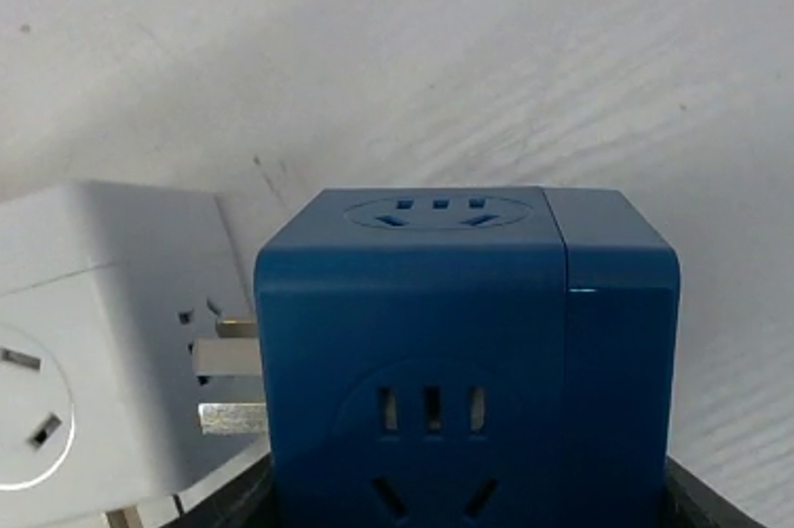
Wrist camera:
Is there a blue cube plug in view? yes
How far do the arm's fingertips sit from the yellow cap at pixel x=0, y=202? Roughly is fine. I can't spot any yellow cap.
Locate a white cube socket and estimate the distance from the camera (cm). x=20, y=383, 15 cm
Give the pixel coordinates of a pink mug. This image doesn't seem to have a pink mug in it.
